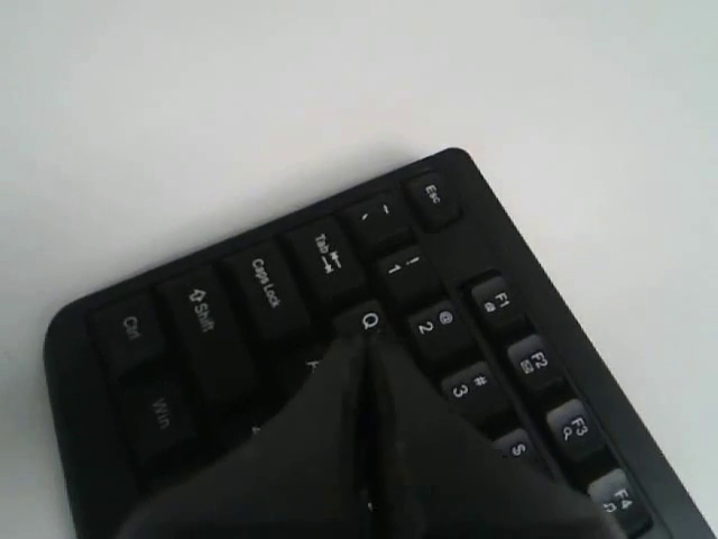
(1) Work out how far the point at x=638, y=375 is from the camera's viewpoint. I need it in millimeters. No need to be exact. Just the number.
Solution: 174
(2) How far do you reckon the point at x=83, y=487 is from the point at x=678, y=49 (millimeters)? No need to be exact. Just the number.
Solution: 259
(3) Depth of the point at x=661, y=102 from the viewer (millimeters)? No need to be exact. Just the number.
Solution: 215
